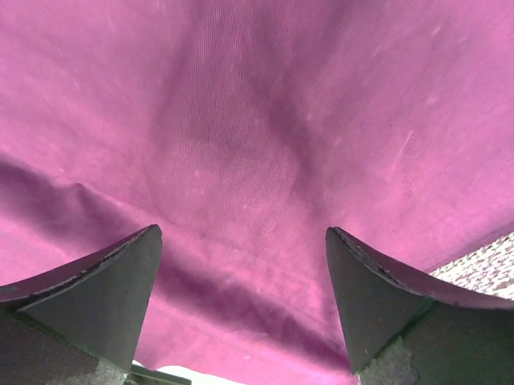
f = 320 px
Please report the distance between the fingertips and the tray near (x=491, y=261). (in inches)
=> About 6.7 in straight-line.
